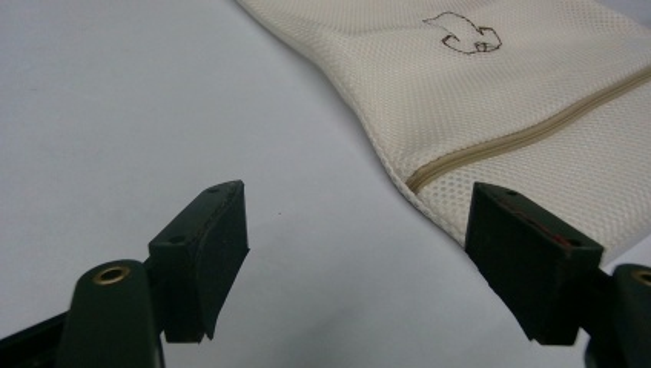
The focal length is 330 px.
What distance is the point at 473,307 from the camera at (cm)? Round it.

15 cm

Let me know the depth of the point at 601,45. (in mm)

302 mm

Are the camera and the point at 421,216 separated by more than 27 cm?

no

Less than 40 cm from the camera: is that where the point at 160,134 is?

yes

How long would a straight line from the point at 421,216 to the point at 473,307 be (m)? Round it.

0.05 m

